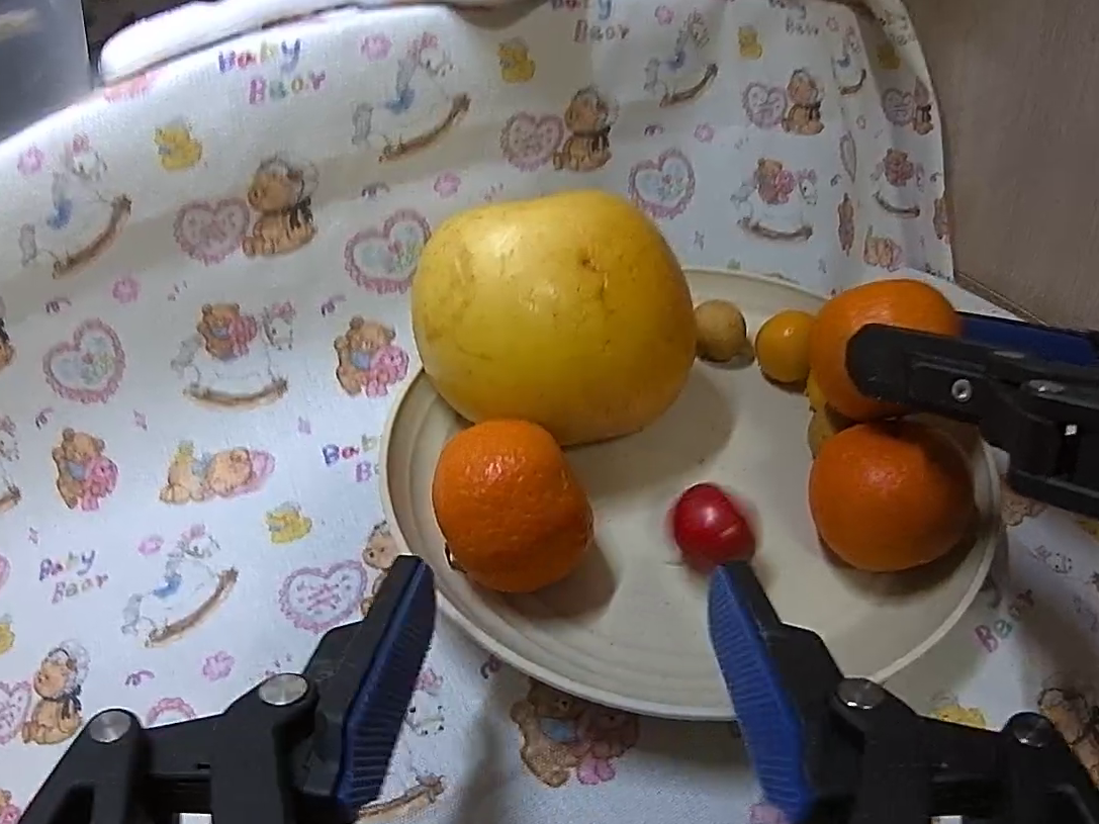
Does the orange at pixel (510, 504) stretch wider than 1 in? yes
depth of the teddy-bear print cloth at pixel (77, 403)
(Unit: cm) 18.9 cm
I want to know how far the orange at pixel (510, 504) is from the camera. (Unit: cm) 14.7 cm
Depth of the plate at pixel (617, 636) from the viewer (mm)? 156 mm
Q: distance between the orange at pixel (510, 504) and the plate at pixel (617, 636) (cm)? 4.7 cm
